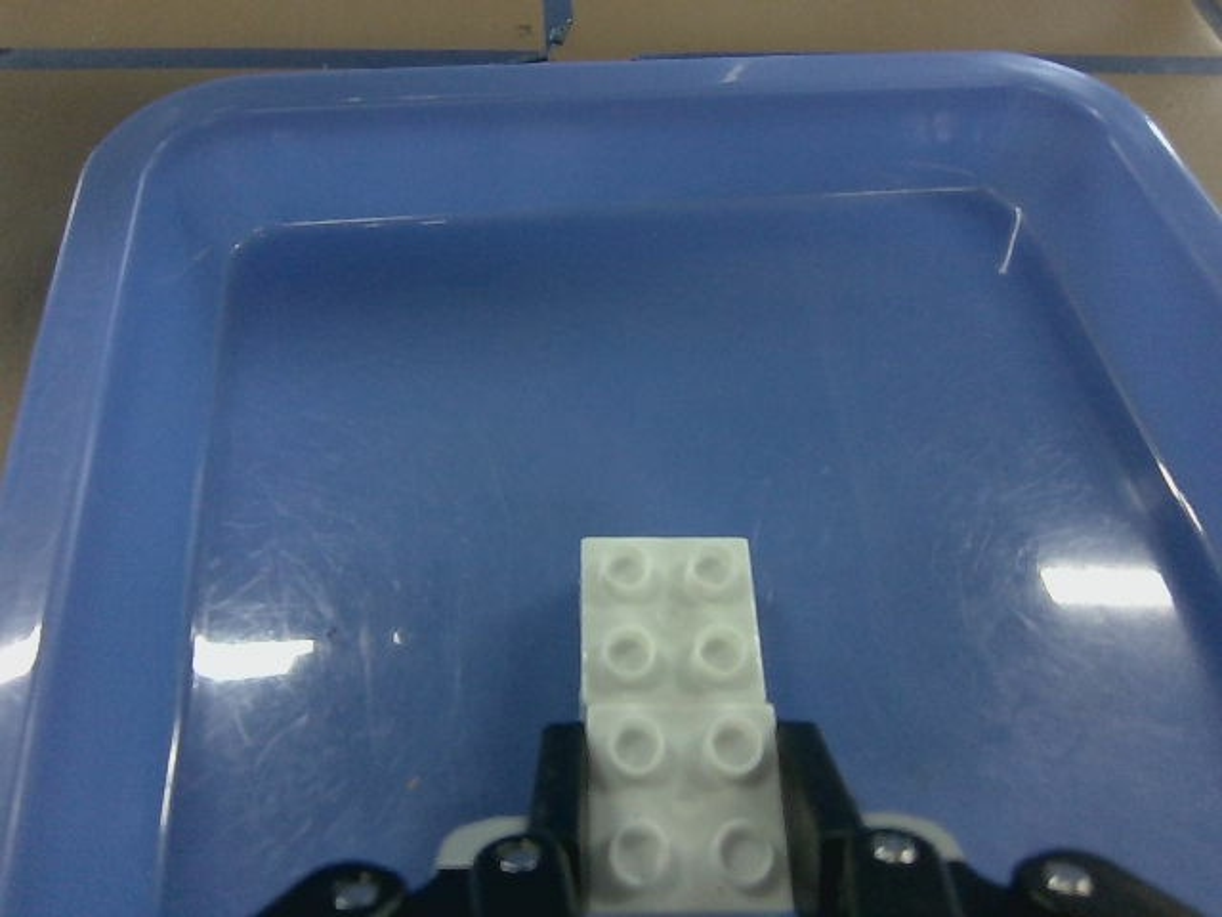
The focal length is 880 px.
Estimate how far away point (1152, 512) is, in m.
0.200
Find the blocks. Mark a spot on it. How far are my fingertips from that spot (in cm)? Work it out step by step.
Where the fingertips would meet: at (682, 784), depth ≈ 16.0 cm
Blocks: at (669, 633), depth ≈ 15.9 cm
Forward = object depth - fingertip depth = 15.9 - 16.0 = -0.1 cm
Right of the fingertips ≈ -0.2 cm
Down from the fingertips ≈ -2.8 cm
Total distance = √(forward² + right² + down²) = √((-0.1)² + (-0.2)² + (-2.8)²) = 2.8 cm
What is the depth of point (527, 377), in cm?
21.2
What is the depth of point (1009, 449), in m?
0.208
